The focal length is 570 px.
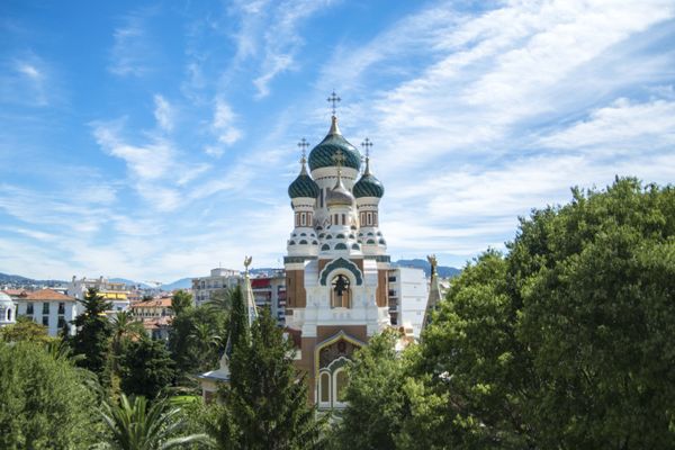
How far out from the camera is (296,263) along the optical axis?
1597 inches

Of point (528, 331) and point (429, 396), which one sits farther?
point (429, 396)

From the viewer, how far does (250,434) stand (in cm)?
1455

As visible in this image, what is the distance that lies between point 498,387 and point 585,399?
2.77m

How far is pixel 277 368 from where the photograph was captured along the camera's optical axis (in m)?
15.1

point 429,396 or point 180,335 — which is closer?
point 429,396

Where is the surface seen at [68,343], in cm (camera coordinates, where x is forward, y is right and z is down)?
(4250, -2022, 891)

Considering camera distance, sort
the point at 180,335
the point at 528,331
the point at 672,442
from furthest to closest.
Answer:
the point at 180,335, the point at 528,331, the point at 672,442

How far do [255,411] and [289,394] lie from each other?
3.28ft

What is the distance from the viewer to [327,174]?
44.4 metres

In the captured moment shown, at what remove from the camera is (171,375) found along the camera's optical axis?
1620 inches

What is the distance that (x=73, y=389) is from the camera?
19078 mm

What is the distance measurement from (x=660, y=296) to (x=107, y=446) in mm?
16573

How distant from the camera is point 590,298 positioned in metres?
11.2

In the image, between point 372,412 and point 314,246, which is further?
point 314,246

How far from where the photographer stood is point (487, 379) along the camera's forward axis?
47.0ft

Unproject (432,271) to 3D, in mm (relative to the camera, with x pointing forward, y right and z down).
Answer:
(32625, 5476, 2689)

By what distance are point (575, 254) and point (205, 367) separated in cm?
4445

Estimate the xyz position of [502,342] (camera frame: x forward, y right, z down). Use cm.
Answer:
(1455, 424, 302)

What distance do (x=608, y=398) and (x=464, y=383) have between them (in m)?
3.95

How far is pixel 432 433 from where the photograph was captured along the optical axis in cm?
1432

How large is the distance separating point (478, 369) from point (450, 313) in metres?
2.90

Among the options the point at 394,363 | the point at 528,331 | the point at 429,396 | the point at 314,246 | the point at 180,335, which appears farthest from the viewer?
the point at 180,335
